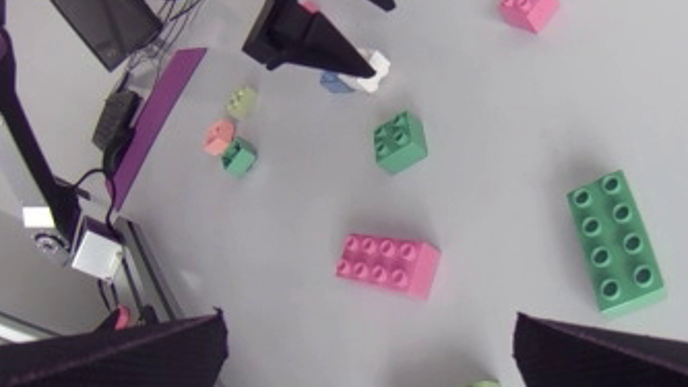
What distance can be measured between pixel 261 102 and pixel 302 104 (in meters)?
0.09

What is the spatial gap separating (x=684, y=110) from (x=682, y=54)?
39 mm

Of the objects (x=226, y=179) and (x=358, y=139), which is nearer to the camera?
(x=358, y=139)

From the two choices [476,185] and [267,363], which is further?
[267,363]

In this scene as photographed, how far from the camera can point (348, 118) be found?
1.317 ft

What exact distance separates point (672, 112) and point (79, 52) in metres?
2.99

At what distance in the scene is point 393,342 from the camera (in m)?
0.27

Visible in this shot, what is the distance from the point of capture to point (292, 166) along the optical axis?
0.43 m

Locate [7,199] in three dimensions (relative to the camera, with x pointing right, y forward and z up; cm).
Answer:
(-213.2, 241.9, -2.3)

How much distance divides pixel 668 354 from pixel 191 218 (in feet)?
1.78

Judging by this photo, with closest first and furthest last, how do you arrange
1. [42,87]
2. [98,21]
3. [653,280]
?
[653,280] < [98,21] < [42,87]

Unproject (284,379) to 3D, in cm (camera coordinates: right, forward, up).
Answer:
(-4.5, 32.3, -13.5)

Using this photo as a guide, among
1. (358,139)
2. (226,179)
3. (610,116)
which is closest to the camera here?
(610,116)

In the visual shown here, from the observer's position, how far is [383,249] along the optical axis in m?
0.28

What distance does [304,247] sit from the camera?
0.37 metres

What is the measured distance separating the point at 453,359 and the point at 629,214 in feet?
0.39

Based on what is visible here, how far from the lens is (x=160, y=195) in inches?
26.19

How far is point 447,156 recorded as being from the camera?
30.4cm

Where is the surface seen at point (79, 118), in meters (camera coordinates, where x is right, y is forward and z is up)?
(-1.639, 2.561, 0.464)

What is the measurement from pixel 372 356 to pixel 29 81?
289.3cm

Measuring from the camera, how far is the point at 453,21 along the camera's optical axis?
36.0 centimetres

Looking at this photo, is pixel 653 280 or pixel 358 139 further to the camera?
pixel 358 139

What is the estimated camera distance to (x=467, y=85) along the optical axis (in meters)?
0.32
